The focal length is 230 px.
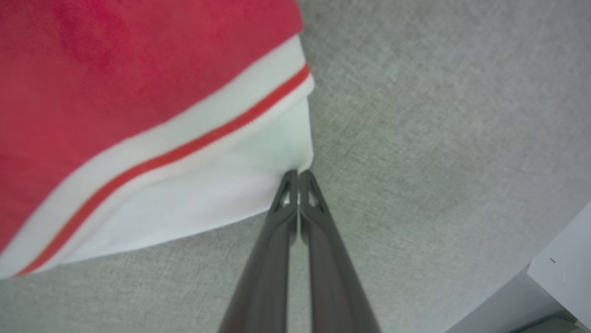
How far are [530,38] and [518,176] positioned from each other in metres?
0.09

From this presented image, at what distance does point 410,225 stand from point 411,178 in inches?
1.43

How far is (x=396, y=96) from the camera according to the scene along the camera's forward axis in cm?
9.6

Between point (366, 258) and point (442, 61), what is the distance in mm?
117

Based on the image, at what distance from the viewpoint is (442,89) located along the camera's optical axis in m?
0.10

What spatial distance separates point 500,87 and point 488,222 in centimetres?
9.7

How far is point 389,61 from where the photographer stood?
0.09m

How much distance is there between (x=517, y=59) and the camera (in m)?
0.10

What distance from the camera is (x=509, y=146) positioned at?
12.8 cm

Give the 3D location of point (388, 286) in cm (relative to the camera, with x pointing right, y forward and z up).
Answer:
(6.9, 16.1, -8.9)

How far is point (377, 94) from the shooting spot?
0.09 meters

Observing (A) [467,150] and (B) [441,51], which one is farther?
(A) [467,150]

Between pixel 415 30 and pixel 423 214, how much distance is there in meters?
0.10

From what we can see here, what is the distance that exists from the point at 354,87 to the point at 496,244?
0.18 metres

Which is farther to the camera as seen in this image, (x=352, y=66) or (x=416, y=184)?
(x=416, y=184)

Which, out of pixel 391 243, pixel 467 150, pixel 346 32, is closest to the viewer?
pixel 346 32

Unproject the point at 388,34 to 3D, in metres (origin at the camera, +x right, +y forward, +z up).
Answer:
(0.036, 0.084, 0.049)

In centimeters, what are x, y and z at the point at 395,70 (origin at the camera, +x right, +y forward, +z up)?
(4.1, 9.1, 3.8)

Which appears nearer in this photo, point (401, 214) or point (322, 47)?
point (322, 47)

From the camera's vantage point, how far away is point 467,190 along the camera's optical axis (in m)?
0.14

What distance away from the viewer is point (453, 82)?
100mm

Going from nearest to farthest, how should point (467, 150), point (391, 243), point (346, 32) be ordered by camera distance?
point (346, 32) → point (467, 150) → point (391, 243)

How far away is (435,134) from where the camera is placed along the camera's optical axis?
111mm
